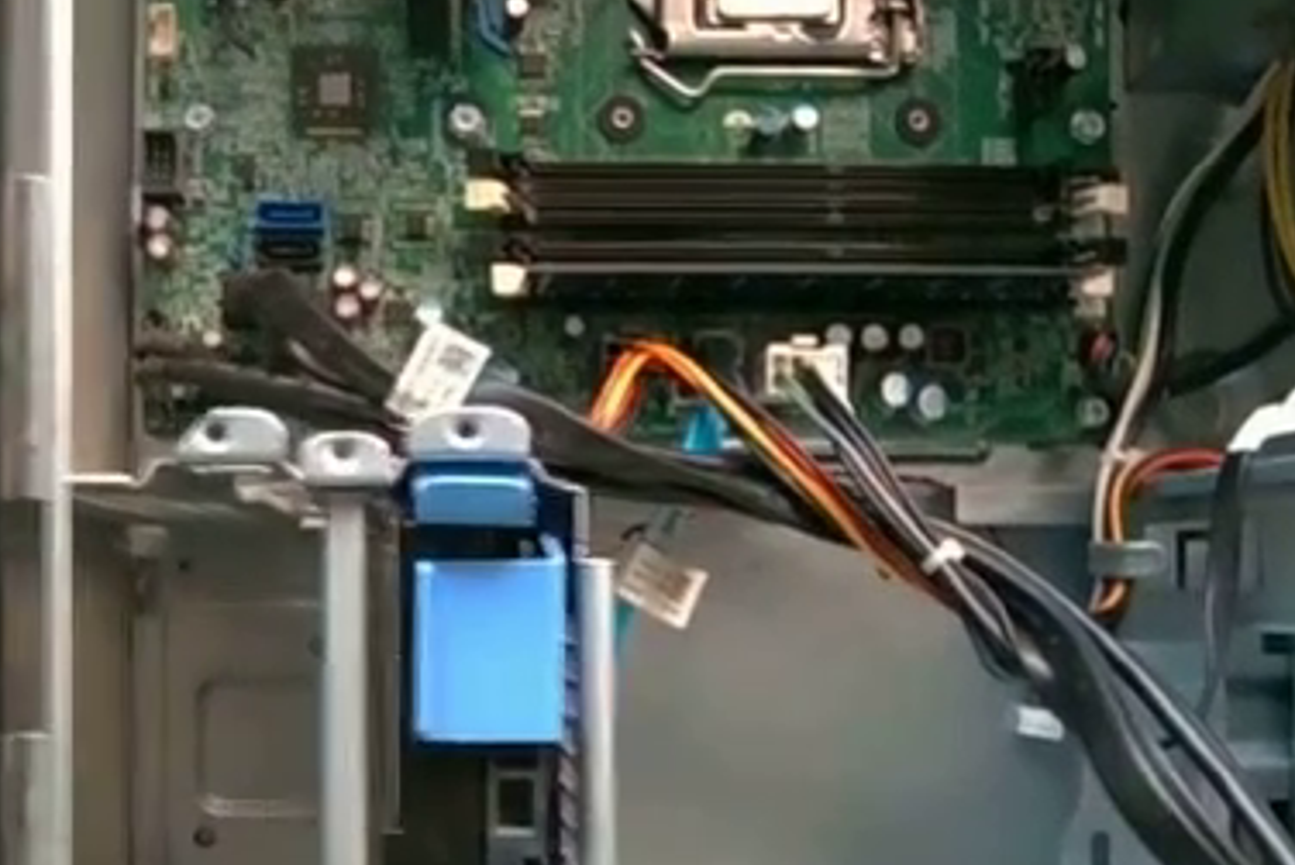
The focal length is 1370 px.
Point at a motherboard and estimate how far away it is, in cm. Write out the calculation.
Pixel: (566, 43)
Edges: (146, 89), (1110, 89)
Size in pixels = 1110 - 146 = 964 px
Actual size: about 24.3 cm
Distance = focal length * actual size / size in pixels = 1370 * 24.3 / 964 = 34.5 cm
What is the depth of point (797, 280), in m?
0.320
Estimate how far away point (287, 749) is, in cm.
35.0
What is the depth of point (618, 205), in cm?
33.2
